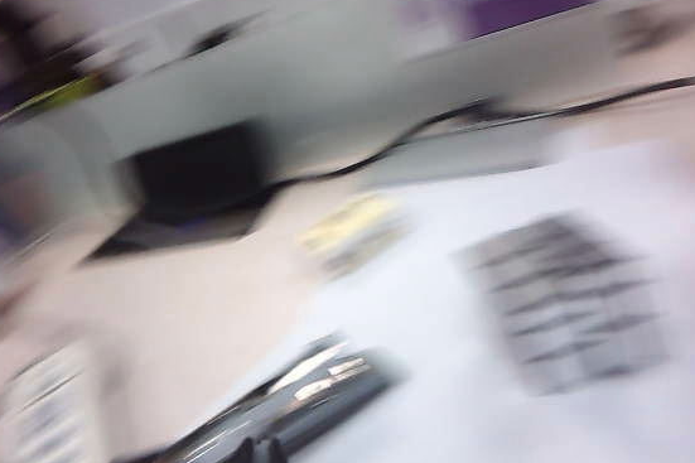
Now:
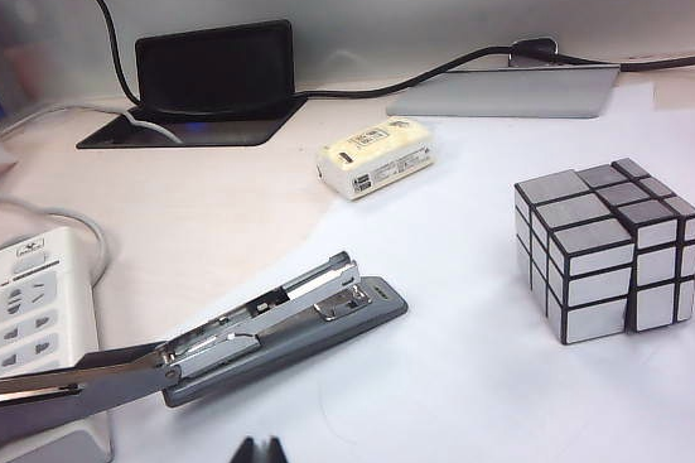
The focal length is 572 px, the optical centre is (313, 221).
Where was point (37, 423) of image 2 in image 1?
out of view
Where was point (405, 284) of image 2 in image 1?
[394, 354]
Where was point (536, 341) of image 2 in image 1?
[518, 394]
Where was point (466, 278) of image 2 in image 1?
[444, 342]
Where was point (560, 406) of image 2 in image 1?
[538, 459]
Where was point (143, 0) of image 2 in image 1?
[128, 120]
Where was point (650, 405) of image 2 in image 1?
[621, 446]
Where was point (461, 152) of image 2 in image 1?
[432, 217]
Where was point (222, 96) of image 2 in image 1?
[211, 195]
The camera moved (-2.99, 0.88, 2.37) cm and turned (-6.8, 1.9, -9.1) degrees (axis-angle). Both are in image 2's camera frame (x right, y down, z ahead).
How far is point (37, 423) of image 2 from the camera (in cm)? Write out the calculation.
Match in image 1: out of view, so can't triangulate
Depth ≈ 25.2 cm
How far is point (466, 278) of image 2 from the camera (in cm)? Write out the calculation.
Match in image 1: (444, 342)
Lens distortion: small
With the camera's turn undone = (444, 342) rotated by (6.8, -1.9, 9.1) degrees = (407, 289)
Shift in x = 407 - 466 = -59 px
Pixels from centre = 407 - 313 = 94 px
Depth = (focal length · move right - pixels from centre · move ahead) / shift = (572 · (-2.99) - 94 · 2.37) / (-59) = (-1710.28 - 222.78) / (-59) = -1933.06 / (-59) = 32.8 cm
